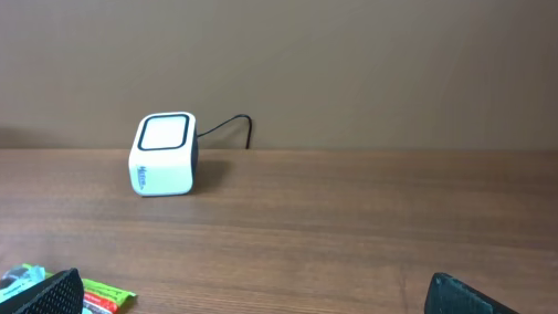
1. Need the farther of pixel (219, 86) and pixel (227, 211) from the camera. Tell me briefly.
My answer is pixel (219, 86).
2. What depth does the camera see pixel (162, 206) at in inches? Tell me briefly.
About 19.0 inches from the camera.
3. In terms of distance to the camera, which is greater: pixel (283, 247) or pixel (309, 174)? Tell me briefly.
The farther one is pixel (309, 174).
4. Please estimate how far pixel (283, 247) lies from pixel (309, 174). [inches] Tell me briefly.
Around 6.9 inches, point to point.
5. Of pixel (6, 269) and pixel (346, 161), which sits deeper in the scene? Tell me briefly.
Pixel (346, 161).
